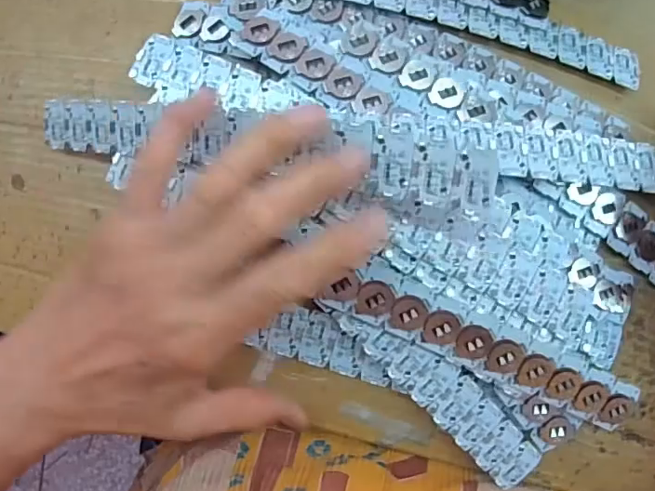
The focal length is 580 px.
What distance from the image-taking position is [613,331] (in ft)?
0.980

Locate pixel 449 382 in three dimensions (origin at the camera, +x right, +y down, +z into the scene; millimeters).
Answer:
(65, 71, 293)

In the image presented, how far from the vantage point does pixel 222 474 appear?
0.279m

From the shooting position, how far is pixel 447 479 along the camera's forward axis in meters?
0.300

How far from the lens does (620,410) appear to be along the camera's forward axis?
269 mm

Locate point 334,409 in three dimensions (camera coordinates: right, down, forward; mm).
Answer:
(4, 91, 312)

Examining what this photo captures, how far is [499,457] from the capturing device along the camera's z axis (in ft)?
0.961

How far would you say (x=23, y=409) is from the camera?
22.3cm

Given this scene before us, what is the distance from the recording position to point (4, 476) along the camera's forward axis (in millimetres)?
230

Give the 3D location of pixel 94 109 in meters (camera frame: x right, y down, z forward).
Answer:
(-0.125, -0.079, 0.291)

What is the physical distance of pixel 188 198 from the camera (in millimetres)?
221

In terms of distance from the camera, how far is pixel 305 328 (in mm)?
311
